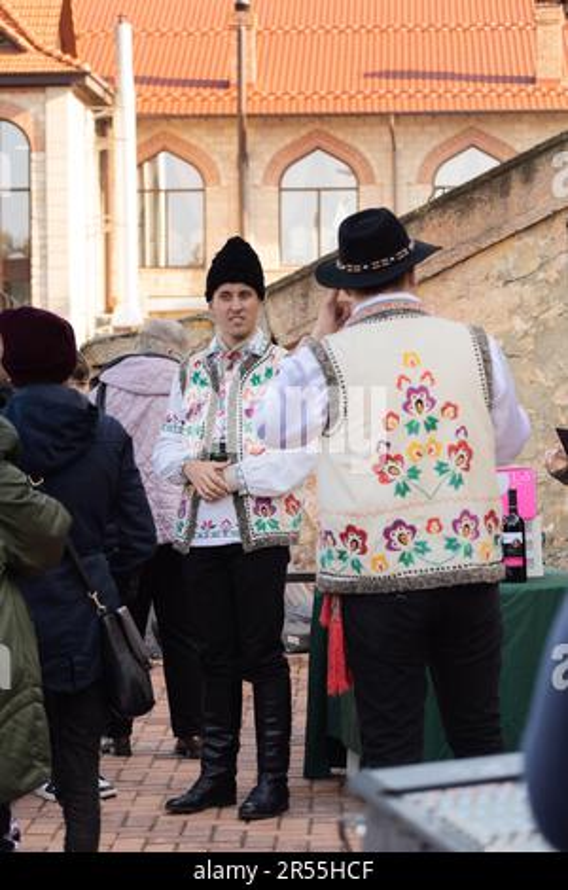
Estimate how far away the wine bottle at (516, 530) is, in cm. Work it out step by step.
Edges: (512, 488), (516, 583)
True span: about 34.0 cm
Apparent span = sqrt((516 - 512)^2 + (583 - 488)^2) = 95 px
Focal length: about 2000 px
Depth = focal length * true span / apparent span = 2000 * 34.0 / 95 = 715.8 cm
